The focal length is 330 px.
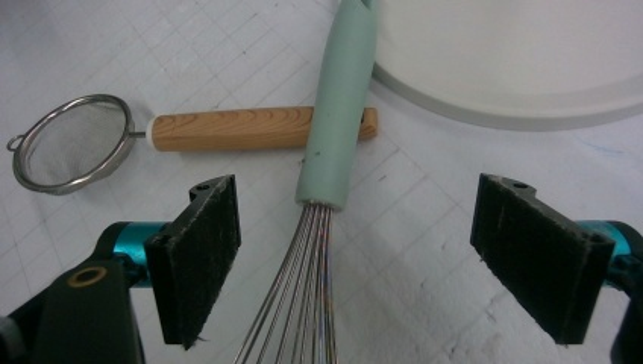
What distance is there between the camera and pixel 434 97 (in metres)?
0.160

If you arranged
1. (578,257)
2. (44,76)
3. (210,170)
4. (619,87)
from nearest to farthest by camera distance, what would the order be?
(578,257)
(619,87)
(210,170)
(44,76)

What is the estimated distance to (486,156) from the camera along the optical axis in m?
0.155

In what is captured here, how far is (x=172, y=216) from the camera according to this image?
0.186m

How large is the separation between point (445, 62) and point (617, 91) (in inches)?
2.81

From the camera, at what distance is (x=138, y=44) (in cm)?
23.8

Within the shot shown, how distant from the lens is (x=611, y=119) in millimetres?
143

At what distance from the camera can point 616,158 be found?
141 mm

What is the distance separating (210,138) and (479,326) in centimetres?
15.1

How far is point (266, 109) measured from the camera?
0.556ft

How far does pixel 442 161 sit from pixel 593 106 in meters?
0.065

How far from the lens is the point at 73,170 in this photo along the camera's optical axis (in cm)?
21.6

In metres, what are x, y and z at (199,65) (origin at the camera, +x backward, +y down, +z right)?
(-0.217, -0.076, -0.081)

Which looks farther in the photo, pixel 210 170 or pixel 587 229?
pixel 210 170

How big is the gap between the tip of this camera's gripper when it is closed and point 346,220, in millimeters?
51

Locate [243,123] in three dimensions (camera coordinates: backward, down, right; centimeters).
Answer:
(-16.8, -2.9, -4.0)

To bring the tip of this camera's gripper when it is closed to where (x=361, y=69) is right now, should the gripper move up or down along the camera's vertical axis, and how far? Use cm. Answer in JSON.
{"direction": "up", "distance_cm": 5.8}

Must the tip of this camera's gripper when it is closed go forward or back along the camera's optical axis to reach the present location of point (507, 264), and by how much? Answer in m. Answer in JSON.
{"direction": "back", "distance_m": 0.026}

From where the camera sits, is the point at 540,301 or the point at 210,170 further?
the point at 210,170

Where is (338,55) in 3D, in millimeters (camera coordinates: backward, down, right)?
(-152, -58, 8)

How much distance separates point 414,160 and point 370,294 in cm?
6.8

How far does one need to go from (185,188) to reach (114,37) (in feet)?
0.489

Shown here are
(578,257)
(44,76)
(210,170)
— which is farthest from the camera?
(44,76)

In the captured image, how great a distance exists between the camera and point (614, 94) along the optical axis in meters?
0.138

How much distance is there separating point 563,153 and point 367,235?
95 mm

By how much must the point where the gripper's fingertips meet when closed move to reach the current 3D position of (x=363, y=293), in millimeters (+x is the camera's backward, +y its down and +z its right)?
(-38, 44, 10)

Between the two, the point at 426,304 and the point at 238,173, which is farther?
the point at 238,173
